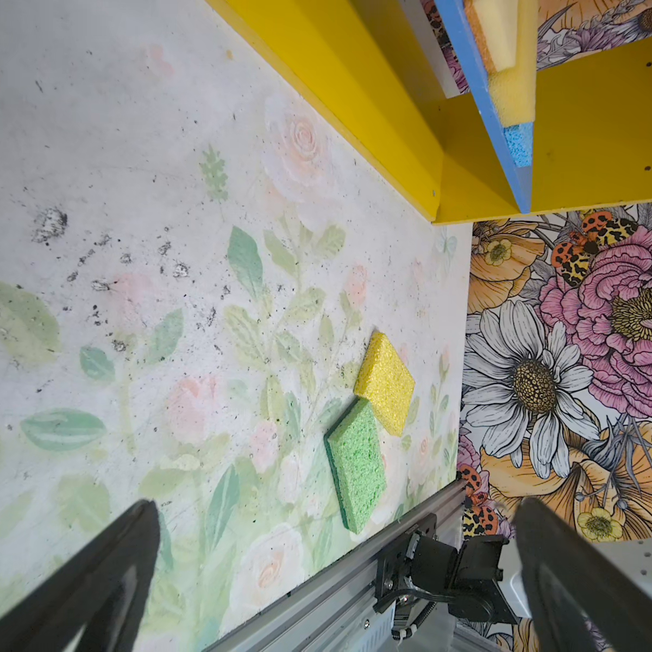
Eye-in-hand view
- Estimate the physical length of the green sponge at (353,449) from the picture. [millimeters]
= 119
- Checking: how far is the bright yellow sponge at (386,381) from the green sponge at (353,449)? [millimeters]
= 95
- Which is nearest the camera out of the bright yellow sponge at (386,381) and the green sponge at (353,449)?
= green sponge
